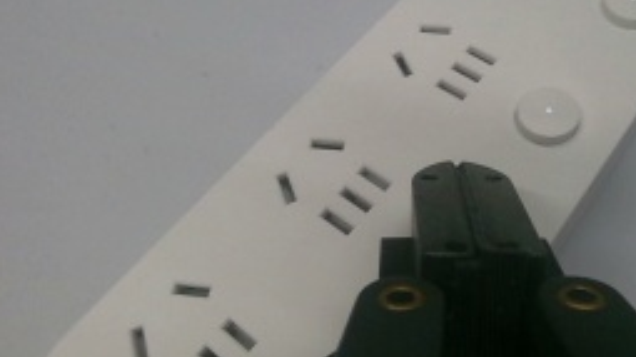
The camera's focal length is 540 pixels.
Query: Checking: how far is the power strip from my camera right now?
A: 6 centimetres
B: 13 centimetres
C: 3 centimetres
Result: B
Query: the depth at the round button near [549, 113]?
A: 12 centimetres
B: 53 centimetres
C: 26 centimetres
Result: A
